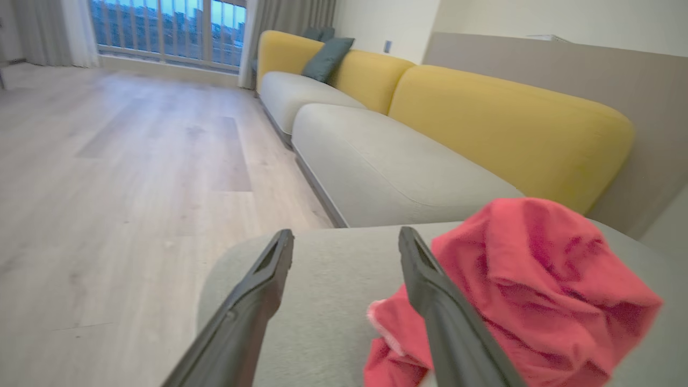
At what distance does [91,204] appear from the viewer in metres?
0.927

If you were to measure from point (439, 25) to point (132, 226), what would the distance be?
7.217ft

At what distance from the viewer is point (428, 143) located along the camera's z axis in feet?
3.813

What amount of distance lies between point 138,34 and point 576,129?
404.3cm

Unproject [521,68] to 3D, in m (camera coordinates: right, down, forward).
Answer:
(0.844, -0.598, 1.250)

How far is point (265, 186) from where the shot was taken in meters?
1.296

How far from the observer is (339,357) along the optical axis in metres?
0.250

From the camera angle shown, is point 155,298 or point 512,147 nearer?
point 155,298

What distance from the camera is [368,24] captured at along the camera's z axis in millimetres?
2664

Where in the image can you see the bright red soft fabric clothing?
(537,279)

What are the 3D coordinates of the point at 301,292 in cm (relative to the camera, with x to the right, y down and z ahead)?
(-5.0, 11.8, 32.1)

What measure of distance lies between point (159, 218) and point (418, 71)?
1531mm

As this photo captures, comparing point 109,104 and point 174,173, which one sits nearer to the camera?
point 174,173

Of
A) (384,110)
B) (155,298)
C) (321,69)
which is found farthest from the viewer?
(321,69)

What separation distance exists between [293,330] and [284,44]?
2.830 meters

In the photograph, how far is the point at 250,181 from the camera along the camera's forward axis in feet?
4.318

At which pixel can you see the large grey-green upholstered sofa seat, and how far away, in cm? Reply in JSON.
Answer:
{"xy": [323, 316], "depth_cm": 28.9}

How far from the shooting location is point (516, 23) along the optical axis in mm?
1635

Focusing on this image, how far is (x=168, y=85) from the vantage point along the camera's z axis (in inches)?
106.88
